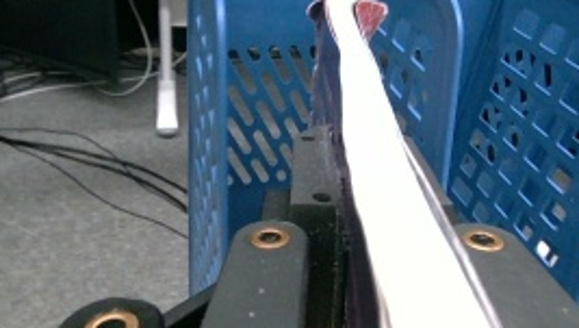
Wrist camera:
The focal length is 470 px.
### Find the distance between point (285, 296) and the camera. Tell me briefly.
Maybe 6.4 cm.

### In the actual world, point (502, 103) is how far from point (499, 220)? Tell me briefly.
Roughly 6.7 cm.

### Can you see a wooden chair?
No

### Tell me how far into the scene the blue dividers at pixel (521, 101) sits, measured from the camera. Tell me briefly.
Around 24.7 cm.

